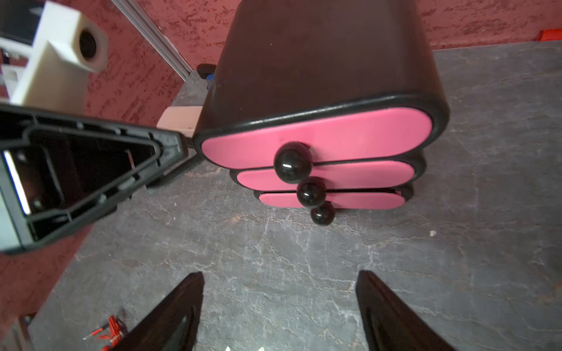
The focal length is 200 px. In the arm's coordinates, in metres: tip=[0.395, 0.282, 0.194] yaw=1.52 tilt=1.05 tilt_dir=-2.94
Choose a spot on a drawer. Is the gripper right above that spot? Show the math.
Drawer: at (319, 60)
Going straight down, the gripper lands at: (337, 292)
Gap right in the picture ≈ 0.036 m (as if seen from straight overhead; perspective puts the point's pixel left of the landing spot)
Gap up in the picture ≈ 0.131 m
Picture right, in the arm's axes = (cos(yaw), sin(yaw)) = (cos(1.52), sin(1.52)) = (0.051, 0.999)
Picture up, in the arm's axes = (-sin(yaw), cos(yaw)) = (-0.999, 0.051)
Move = gap right * picture right + gap up * picture up = 0.036 * (0.051, 0.999) + 0.131 * (-0.999, 0.051) = (-0.129, 0.043) m
Target = tip + move = (0.395, 0.282) + (-0.129, 0.043) = (0.266, 0.325) m
Length of the move = sqrt((-0.129)^2 + 0.043^2) = 0.136 m
Lined up (within 0.02 m)? 0.136 >= 0.02, so no
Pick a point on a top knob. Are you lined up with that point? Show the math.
Top knob: at (292, 163)
Going straight down, the gripper lands at: (337, 292)
Gap right in the picture ≈ 0.004 m
Gap up in the picture ≈ 0.072 m
Picture right, in the arm's axes = (cos(yaw), sin(yaw)) = (cos(1.52), sin(1.52)) = (0.051, 0.999)
Picture up, in the arm's axes = (-sin(yaw), cos(yaw)) = (-0.999, 0.051)
Move = gap right * picture right + gap up * picture up = 0.004 * (0.051, 0.999) + 0.072 * (-0.999, 0.051) = (-0.072, 0.008) m
Target = tip + move = (0.395, 0.282) + (-0.072, 0.008) = (0.323, 0.290) m
Length of the move = sqrt((-0.072)^2 + 0.008^2) = 0.072 m
Lined up (within 0.02 m)? 0.072 >= 0.02, so no
